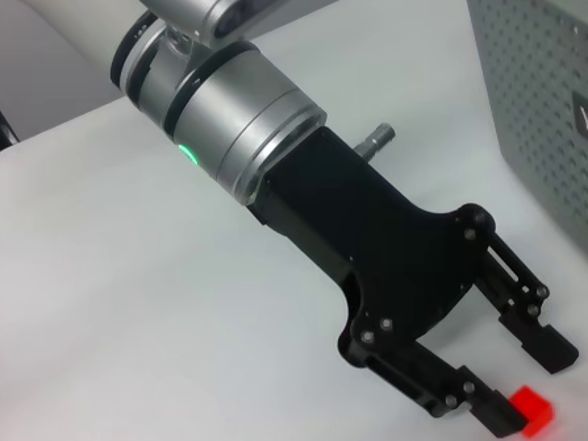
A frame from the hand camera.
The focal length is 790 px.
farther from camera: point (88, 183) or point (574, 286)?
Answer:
Point (88, 183).
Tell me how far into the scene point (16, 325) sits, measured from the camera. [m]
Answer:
0.517 metres.
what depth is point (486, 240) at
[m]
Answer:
0.334 metres.
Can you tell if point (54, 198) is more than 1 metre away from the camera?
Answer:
No.
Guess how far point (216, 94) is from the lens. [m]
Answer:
0.338 metres.
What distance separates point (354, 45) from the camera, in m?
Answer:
0.645 metres.
